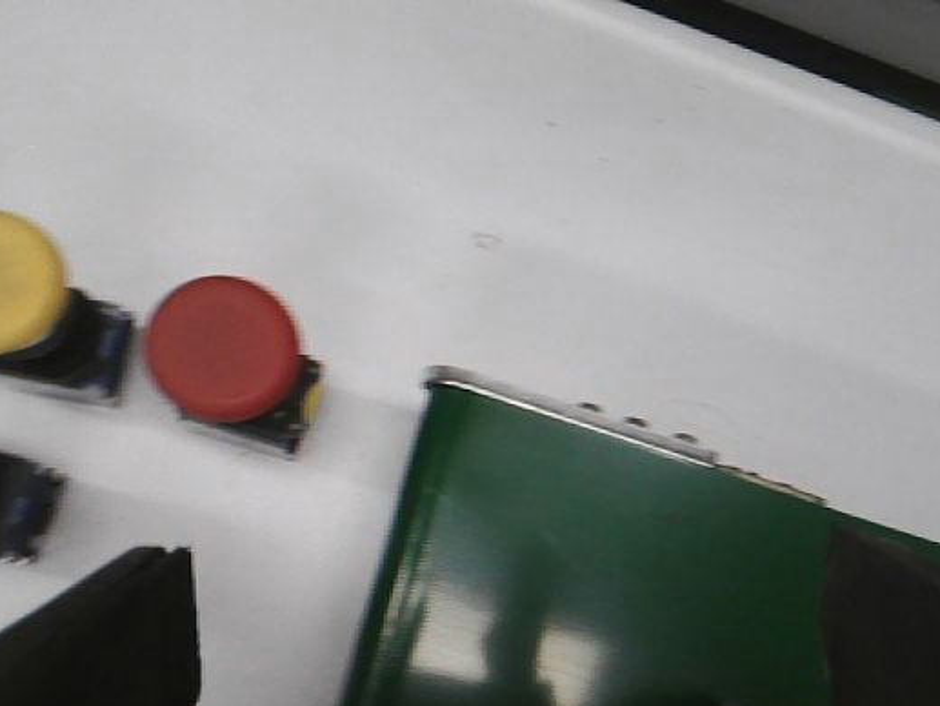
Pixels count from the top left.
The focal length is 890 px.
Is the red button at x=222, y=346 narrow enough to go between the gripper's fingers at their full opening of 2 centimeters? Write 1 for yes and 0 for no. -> 0
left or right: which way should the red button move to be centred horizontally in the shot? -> right
